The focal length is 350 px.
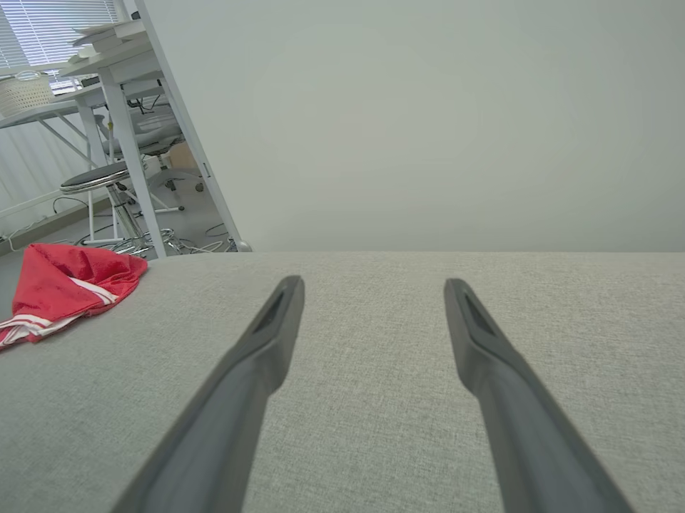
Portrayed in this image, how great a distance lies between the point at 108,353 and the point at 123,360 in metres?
0.032

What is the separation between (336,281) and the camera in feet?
1.318

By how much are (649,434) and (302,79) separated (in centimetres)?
63.6

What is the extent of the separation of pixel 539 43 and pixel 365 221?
40.2 centimetres

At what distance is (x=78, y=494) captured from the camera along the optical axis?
24.2cm

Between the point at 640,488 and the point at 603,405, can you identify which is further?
the point at 603,405

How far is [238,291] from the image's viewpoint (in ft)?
1.412

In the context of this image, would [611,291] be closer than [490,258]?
Yes

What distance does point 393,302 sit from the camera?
0.340 meters

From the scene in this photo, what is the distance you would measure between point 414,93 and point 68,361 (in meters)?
0.568

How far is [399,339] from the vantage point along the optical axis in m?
0.290

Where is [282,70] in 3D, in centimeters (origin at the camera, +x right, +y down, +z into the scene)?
(-10.4, -32.5, 61.4)

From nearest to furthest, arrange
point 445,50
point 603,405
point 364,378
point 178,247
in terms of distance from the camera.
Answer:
point 603,405 < point 364,378 < point 445,50 < point 178,247

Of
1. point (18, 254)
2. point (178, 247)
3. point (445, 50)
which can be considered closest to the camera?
point (445, 50)

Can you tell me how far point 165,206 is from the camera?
2368 mm

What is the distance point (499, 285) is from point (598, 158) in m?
0.296

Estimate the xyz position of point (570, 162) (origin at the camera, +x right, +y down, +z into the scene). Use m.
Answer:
(0.330, -0.136, 0.485)

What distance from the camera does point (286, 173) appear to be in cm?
73.6

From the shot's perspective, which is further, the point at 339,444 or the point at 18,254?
the point at 18,254

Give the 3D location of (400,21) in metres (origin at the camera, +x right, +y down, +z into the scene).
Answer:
(0.083, -0.336, 0.490)

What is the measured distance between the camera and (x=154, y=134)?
94.37 inches

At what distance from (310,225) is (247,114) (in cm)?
25.7

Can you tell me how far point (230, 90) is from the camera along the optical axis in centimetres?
68.6
